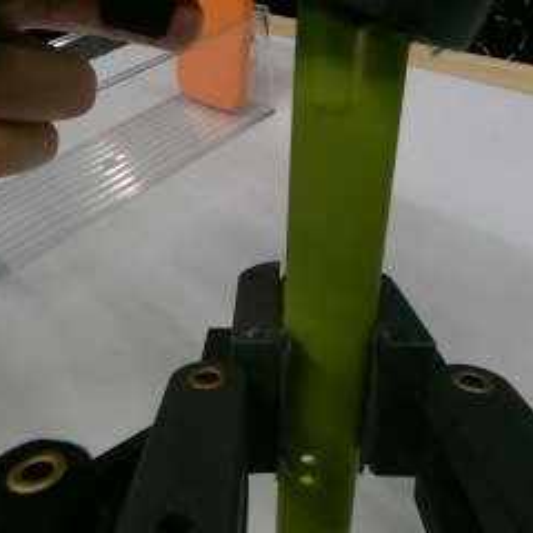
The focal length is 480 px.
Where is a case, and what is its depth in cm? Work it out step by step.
Pixel: (336, 223)
Edges: (287, 265), (380, 271)
Size in pixels = √((380 − 287)² + (271 − 265)²) = 93 px
Physical size ≈ 1.4 cm
Distance = focal length × physical size / size in pixels = 480 × 1.4 / 93 = 7.2 cm
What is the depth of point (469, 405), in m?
0.064
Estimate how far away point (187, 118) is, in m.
0.375
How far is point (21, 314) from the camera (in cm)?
24.6
